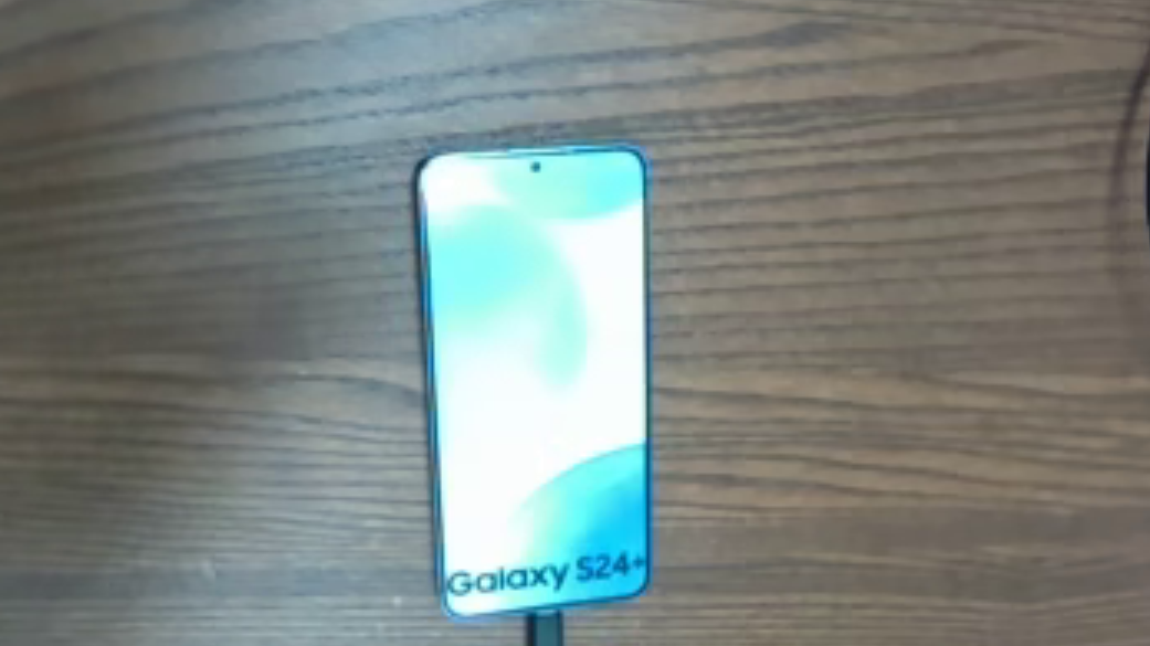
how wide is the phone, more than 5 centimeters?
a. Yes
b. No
a. Yes
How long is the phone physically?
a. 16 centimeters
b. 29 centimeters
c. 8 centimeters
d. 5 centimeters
a. 16 centimeters
